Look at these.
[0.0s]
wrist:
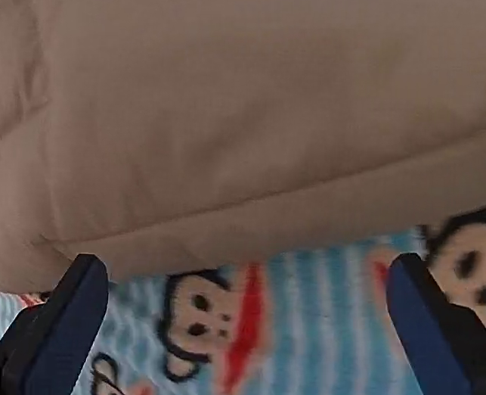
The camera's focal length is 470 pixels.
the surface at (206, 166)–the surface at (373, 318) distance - 9.8 cm
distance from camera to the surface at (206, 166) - 16.1 cm
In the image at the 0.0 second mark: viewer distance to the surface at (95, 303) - 10.9 cm
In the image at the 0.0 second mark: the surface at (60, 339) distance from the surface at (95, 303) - 2.1 cm
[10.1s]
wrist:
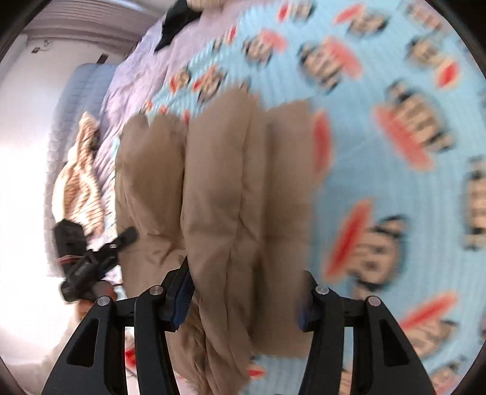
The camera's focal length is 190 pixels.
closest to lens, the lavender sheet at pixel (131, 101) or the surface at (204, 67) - the surface at (204, 67)
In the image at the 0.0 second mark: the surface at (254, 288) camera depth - 22.4 cm
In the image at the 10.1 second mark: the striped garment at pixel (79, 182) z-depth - 63.0 cm
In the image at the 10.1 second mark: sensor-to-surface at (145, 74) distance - 61.9 cm
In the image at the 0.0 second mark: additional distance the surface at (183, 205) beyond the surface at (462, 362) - 10.2 cm
